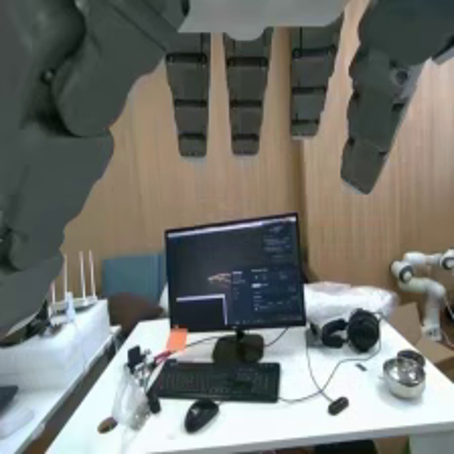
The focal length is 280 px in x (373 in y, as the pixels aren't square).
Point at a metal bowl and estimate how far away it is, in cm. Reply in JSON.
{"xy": [404, 377], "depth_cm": 79.8}
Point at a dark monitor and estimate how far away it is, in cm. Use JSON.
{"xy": [240, 276], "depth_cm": 109.1}
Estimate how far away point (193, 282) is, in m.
1.123
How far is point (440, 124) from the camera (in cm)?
261.9
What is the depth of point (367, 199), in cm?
255.3
